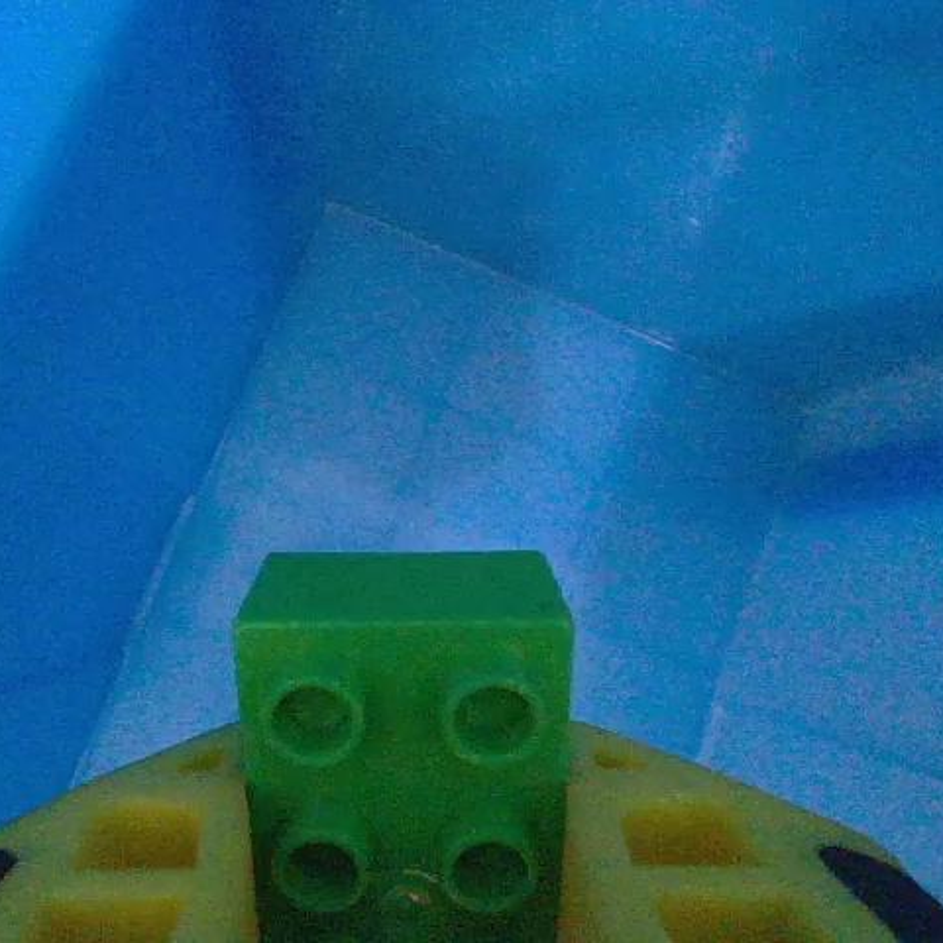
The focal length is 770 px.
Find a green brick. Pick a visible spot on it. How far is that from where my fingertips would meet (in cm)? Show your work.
Where the fingertips would meet: at (411, 765), depth ~ 9.3 cm
Green brick: at (403, 676), depth ~ 7.1 cm
Ahead = object depth - fingertip depth = 7.1 - 9.3 = -2.2 cm
Right of the fingertips ~ -0.1 cm
Down from the fingertips ~ -1.6 cm
Total distance = sqrt(ahead**2 + right**2 + down**2) = sqrt((-2.2)**2 + (-0.1)**2 + (-1.6)**2) = 2.7 cm
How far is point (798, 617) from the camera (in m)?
0.160
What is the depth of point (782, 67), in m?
0.096
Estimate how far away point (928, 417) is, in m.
0.147
